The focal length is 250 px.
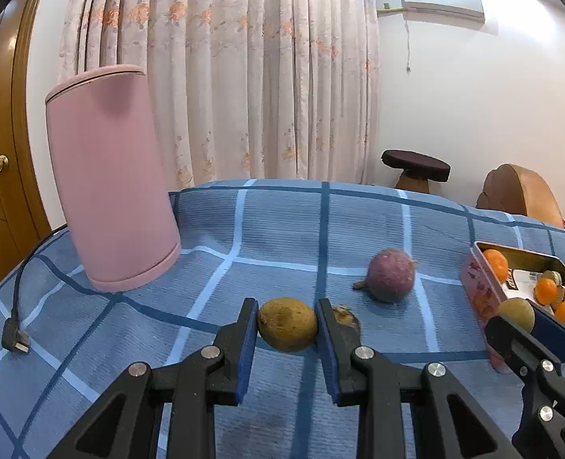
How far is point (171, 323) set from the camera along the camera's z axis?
0.617 feet

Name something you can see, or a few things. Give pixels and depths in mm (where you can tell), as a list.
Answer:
- pink cylinder container [112, 176]: 184 mm
- yellow-brown fruit [287, 324]: 100 mm
- black plug [14, 337]

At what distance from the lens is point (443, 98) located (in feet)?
5.695

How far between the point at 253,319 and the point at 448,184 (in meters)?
2.656

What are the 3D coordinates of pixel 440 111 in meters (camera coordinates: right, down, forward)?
(1.522, -1.177, 1.815)

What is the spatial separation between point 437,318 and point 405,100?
252.3 centimetres

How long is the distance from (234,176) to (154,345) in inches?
42.25

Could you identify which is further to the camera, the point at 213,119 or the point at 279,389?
the point at 213,119

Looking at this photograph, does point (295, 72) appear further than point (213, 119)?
Yes

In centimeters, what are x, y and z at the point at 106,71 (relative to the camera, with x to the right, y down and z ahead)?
(-15.5, -14.3, 13.9)

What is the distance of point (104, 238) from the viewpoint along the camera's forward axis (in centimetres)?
19.8

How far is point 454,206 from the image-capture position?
0.927ft

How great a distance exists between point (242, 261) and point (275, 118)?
114.9cm

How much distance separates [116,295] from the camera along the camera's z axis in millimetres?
213

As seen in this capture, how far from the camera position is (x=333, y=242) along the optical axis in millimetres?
277

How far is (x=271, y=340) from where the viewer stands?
102 millimetres

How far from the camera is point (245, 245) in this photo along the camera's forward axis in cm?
29.6

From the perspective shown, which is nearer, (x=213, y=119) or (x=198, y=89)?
(x=198, y=89)
